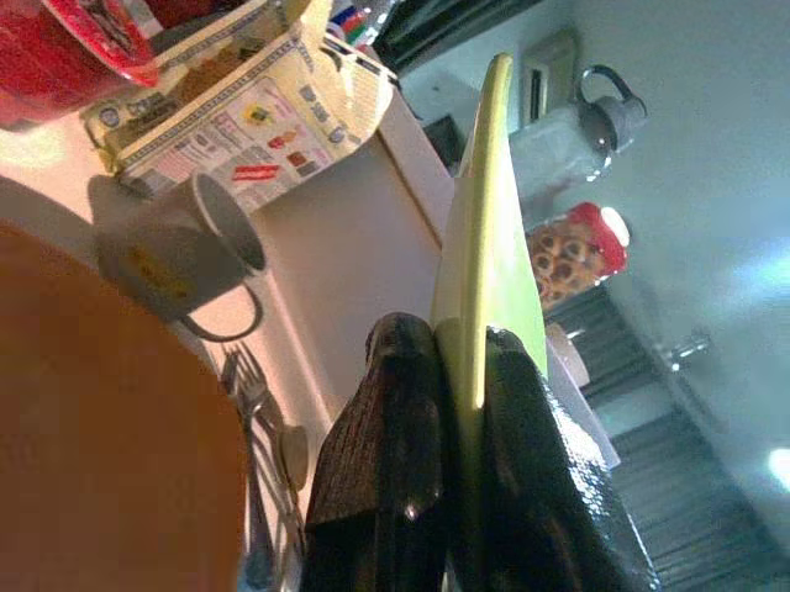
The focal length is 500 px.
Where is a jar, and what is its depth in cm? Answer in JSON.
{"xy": [568, 253], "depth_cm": 59.0}
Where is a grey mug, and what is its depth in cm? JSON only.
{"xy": [185, 265], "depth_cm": 31.6}
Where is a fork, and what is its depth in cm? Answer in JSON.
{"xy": [246, 396], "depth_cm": 38.9}
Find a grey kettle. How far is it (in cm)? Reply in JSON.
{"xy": [599, 119], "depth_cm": 59.3}
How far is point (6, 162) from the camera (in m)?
0.28
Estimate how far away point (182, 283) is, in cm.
32.2
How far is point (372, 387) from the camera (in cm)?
7.0
